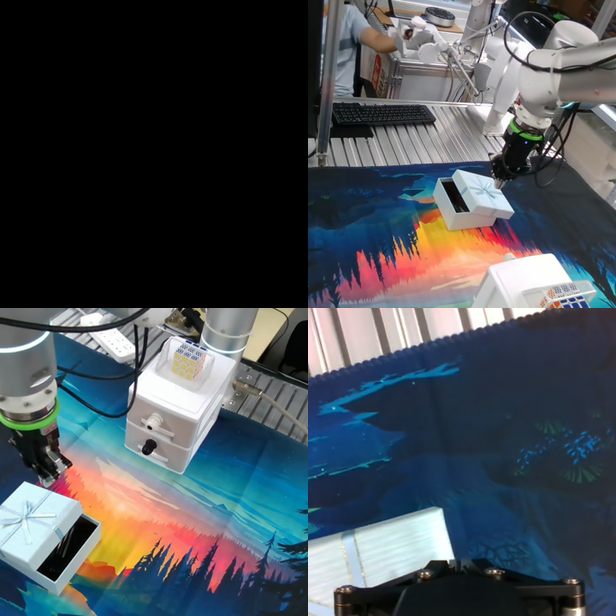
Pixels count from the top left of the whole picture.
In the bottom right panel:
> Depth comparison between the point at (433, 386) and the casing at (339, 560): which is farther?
the point at (433, 386)
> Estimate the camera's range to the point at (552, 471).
36.5 centimetres
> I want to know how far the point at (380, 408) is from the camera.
37.1 centimetres
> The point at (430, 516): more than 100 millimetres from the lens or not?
yes
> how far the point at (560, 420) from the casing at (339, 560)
22.9 centimetres
